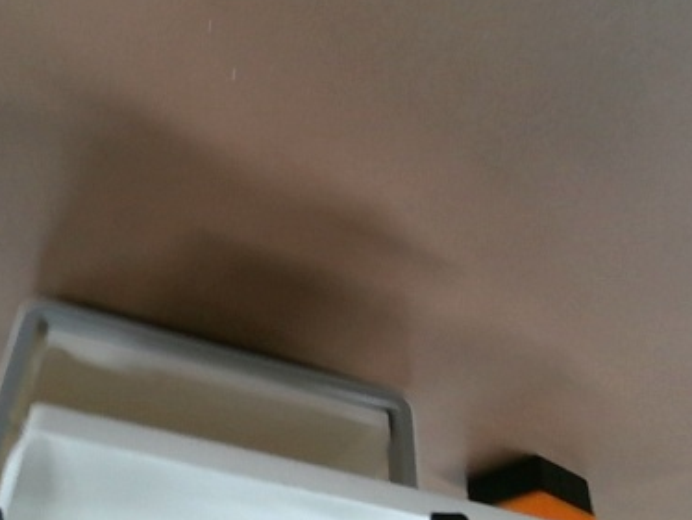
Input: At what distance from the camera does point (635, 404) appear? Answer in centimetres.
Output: 54 cm
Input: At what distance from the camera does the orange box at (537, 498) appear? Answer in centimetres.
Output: 58 cm
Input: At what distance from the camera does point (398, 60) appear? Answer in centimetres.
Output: 32 cm
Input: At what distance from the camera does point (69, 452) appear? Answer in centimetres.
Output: 28 cm
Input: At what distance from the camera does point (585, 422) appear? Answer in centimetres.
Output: 56 cm
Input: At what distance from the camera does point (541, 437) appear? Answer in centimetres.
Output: 58 cm
